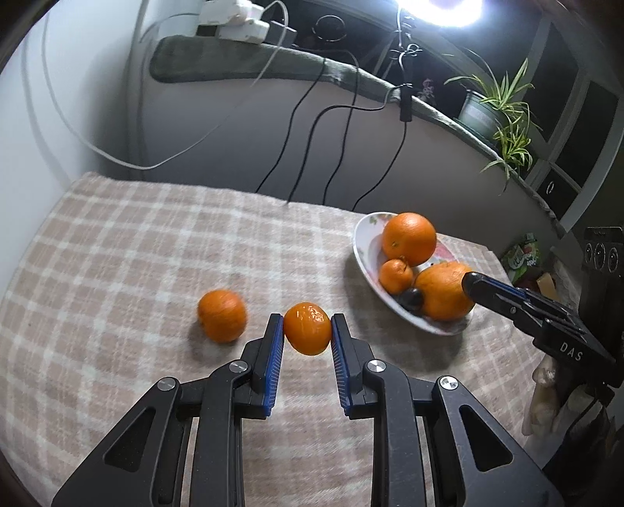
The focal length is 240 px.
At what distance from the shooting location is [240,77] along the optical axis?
0.936 ft

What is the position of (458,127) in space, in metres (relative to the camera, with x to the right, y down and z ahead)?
(0.311, -0.273, 0.366)

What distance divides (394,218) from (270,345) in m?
0.220

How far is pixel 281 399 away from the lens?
0.498ft

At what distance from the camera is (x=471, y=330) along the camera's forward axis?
0.843 feet

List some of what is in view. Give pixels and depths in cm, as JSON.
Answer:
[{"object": "mandarin", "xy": [307, 328], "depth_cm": 11.3}, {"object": "counter", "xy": [117, 254], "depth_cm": 17.8}]

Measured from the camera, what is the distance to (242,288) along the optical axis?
8.08 inches

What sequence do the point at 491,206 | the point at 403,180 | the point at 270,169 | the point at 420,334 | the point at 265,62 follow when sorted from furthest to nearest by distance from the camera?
the point at 491,206, the point at 403,180, the point at 270,169, the point at 265,62, the point at 420,334

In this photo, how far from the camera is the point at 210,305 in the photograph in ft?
0.501

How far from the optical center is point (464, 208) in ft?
1.733

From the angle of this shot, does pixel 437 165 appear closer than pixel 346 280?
No

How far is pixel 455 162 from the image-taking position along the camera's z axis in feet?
1.407

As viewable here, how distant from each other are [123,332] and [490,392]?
0.382m

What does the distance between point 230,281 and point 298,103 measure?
0.310m

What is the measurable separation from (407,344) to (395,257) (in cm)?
9.6

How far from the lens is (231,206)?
268 millimetres

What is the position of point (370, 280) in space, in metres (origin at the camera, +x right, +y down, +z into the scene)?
(0.057, 0.019, 0.212)

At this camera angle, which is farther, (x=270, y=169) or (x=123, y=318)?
(x=270, y=169)
